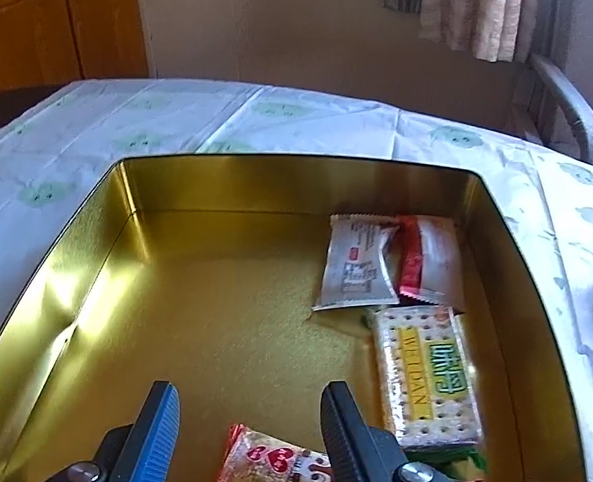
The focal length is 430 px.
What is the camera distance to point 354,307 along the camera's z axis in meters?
0.257

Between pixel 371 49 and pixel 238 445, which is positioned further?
pixel 371 49

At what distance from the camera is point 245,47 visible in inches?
57.46

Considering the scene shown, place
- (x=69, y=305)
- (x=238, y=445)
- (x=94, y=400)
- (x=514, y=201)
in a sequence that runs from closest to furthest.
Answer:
(x=238, y=445), (x=94, y=400), (x=69, y=305), (x=514, y=201)

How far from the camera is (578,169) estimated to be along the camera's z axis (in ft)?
1.429

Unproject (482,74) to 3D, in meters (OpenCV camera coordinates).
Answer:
(0.614, -0.546, 1.218)

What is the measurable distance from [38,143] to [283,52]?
3.776 ft

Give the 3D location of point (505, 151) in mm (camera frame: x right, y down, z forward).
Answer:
(243, -107, 443)

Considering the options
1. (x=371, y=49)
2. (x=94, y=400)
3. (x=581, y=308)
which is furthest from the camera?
(x=371, y=49)

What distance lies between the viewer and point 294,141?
0.428 meters

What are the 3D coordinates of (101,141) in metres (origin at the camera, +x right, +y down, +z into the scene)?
(-0.221, -0.120, 0.444)

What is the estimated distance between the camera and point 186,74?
1.612 meters

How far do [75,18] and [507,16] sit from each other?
133.7 cm

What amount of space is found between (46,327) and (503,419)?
0.878 feet

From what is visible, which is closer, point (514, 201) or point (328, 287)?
point (328, 287)

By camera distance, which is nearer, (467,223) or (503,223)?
(503,223)

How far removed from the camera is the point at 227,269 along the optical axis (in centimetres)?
28.2

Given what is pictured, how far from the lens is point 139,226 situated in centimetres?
31.8

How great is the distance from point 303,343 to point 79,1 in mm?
1487

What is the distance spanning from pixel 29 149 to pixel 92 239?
28.4cm

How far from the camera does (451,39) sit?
38.46 inches

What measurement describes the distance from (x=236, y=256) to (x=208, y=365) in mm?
89

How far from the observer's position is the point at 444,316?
0.757ft
